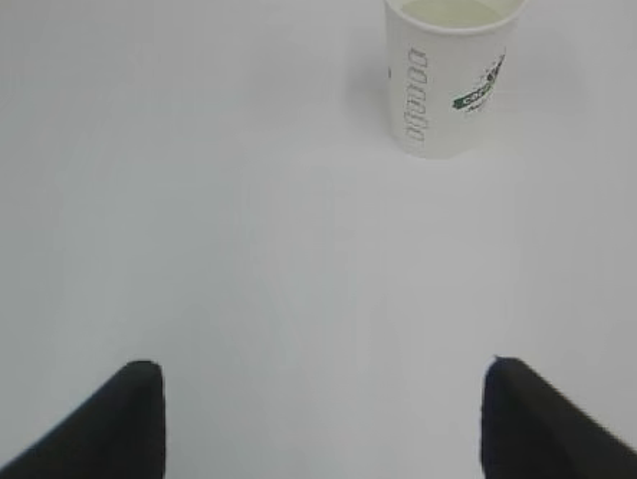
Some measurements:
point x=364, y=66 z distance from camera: 53.9 cm
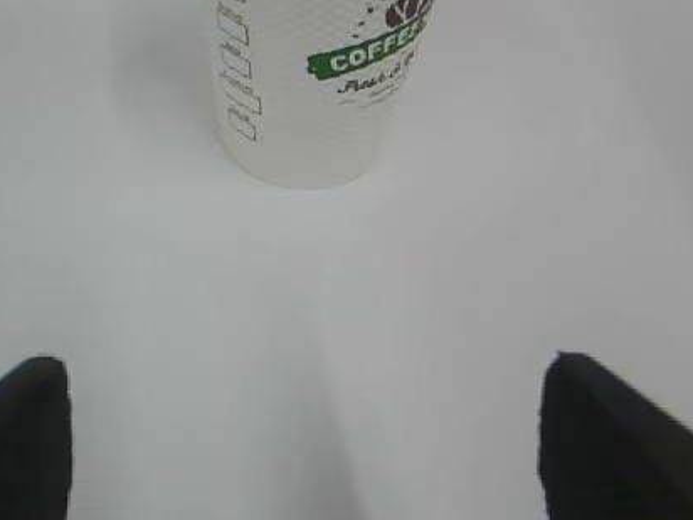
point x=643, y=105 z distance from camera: 31.5 cm
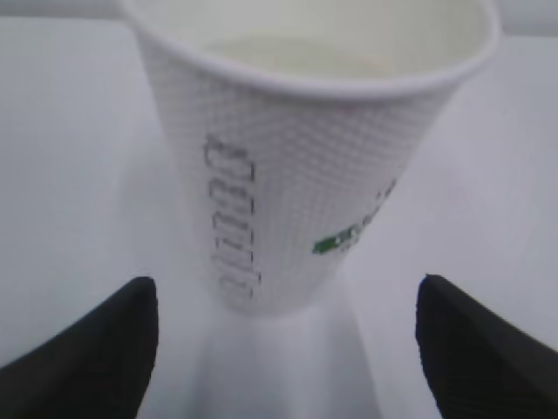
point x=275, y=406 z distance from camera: 14.2 cm
